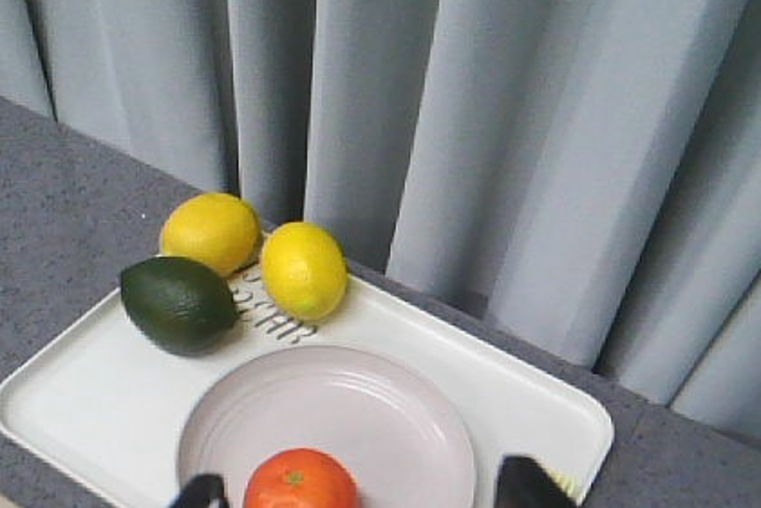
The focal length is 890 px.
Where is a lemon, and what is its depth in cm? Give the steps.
Position in the image: (214, 228)
Endpoints: (173, 215), (256, 246)
Apparent size = √((256 − 173)² + (246 − 215)²) = 89 px
Actual size ≈ 6.9 cm
Depth = focal length × actual size ÷ apparent size = 890 × 6.9 ÷ 89 = 69.0 cm
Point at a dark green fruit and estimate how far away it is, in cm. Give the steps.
Position in the image: (178, 301)
Endpoints: (140, 263), (218, 341)
Apparent size = √((218 − 140)² + (341 − 263)²) = 110 px
Actual size ≈ 8.0 cm
Depth = focal length × actual size ÷ apparent size = 890 × 8.0 ÷ 110 = 64.7 cm
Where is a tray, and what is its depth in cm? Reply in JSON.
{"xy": [98, 404], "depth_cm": 62.5}
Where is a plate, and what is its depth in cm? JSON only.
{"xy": [351, 404], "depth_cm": 64.6}
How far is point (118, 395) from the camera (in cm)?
63.2
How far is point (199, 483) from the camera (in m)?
0.108
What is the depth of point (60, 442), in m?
0.599
